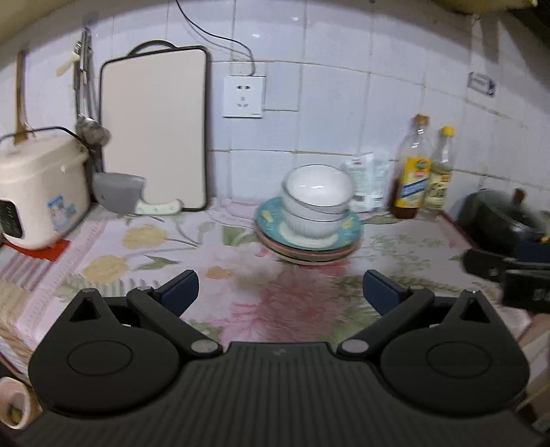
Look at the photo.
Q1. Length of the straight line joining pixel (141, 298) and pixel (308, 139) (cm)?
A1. About 53.6 cm, straight-line.

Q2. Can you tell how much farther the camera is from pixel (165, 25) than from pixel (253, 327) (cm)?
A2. 9.9 cm.

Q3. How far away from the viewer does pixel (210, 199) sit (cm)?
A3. Close to 61.0 cm.

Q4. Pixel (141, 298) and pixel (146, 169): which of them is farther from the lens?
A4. The farther one is pixel (146, 169).

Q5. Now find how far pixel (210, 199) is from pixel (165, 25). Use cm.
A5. Close to 43.6 cm.

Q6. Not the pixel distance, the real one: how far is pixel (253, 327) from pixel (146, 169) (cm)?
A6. They're about 42.3 cm apart.

